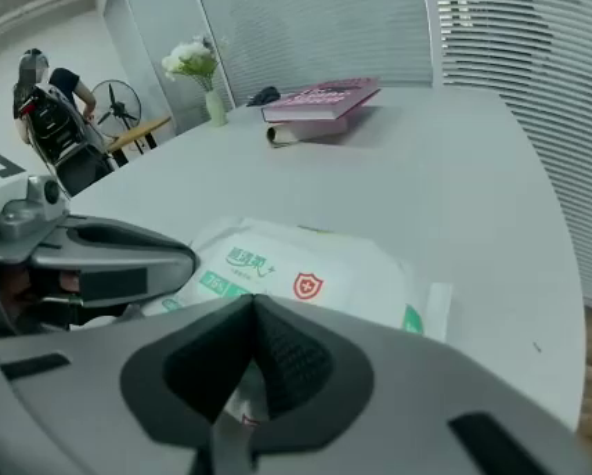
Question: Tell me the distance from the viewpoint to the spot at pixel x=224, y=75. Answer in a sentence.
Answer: The spot at pixel x=224, y=75 lies at roughly 96.9 cm from the camera.

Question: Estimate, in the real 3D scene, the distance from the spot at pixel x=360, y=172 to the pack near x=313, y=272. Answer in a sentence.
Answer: From the spot at pixel x=360, y=172 to the pack near x=313, y=272 it is 19.4 cm.

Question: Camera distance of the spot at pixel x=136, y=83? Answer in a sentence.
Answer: Measured from the camera, the spot at pixel x=136, y=83 is 173.3 cm away.

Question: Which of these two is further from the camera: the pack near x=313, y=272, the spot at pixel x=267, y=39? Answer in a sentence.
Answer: Comparing the pack near x=313, y=272 with the spot at pixel x=267, y=39, the object at greater depth is the spot at pixel x=267, y=39.

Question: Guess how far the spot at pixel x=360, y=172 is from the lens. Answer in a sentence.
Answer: The estimated depth of the spot at pixel x=360, y=172 from the camera is 27.4 cm.

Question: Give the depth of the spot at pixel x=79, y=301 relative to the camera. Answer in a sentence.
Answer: The range from the camera to the spot at pixel x=79, y=301 is 8.4 cm.

